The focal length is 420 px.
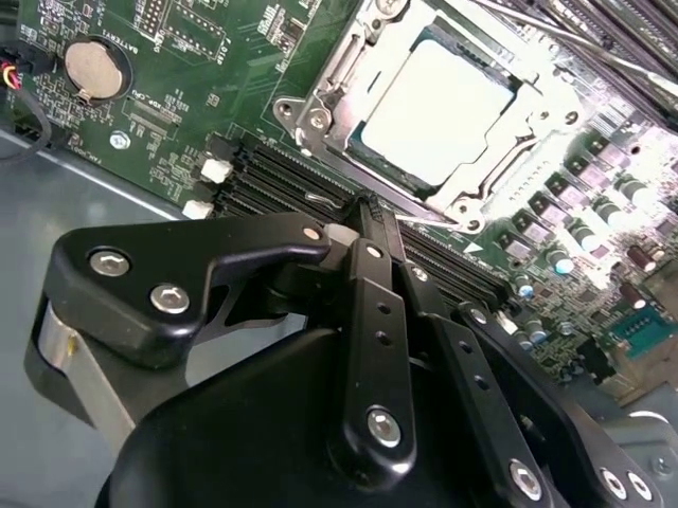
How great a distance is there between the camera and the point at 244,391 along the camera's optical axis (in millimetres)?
68

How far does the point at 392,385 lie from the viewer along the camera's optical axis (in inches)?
2.92

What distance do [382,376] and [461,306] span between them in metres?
0.056

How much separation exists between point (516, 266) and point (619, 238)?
0.046 metres

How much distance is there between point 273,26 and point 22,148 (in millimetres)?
112

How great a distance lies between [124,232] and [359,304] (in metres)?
0.051

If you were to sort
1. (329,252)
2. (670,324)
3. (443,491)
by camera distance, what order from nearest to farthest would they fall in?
(443,491)
(329,252)
(670,324)

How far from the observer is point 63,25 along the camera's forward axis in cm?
15.0

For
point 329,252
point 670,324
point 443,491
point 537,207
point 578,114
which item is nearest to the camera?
point 443,491

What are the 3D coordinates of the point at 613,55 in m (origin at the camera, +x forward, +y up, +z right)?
(0.147, 0.069, 0.098)

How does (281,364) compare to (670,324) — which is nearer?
(281,364)

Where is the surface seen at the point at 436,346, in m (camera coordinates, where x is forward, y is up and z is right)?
(0.095, -0.022, 0.022)

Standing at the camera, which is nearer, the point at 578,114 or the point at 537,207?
the point at 578,114

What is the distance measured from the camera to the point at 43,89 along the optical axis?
16.2cm

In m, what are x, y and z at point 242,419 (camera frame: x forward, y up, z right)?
(0.064, -0.026, -0.015)

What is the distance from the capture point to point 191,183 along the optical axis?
18.2 cm

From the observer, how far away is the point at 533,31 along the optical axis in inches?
5.66

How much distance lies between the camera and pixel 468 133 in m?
0.159

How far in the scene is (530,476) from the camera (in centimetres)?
6.7

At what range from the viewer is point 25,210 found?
17.9 cm

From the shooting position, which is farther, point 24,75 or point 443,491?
point 24,75

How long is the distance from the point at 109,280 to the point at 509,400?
0.092 m
